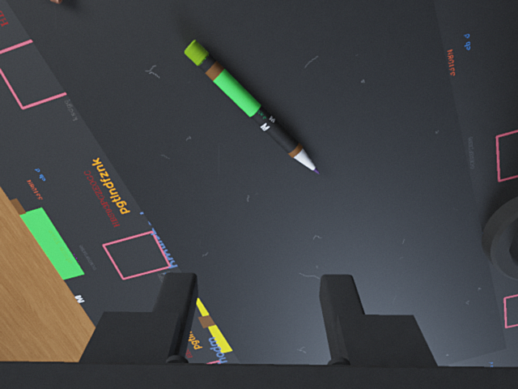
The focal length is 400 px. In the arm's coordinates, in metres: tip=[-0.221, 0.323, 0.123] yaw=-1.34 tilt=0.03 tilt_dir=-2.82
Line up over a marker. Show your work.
Marker: at (248, 103)
Where the gripper would land: (260, 115)
Error right in the image: about -0.009 m
Error up in the image: about 0.010 m
Image right, in the arm's axes = (cos(yaw), sin(yaw)) = (cos(-1.34), sin(-1.34)) = (0.229, -0.973)
Image up, in the arm's axes = (-sin(yaw), cos(yaw)) = (0.973, 0.229)
Move = error right * image right + error up * image up = -0.009 * (0.229, -0.973) + 0.010 * (0.973, 0.229) = (0.008, 0.011) m
Goal = tip + move = (-0.221, 0.323) + (0.008, 0.011) = (-0.213, 0.334) m
Distance to move = sqrt(0.008^2 + 0.011^2) = 0.014 m
Already lined up (within 0.02 m)? 0.014 < 0.02, so yes
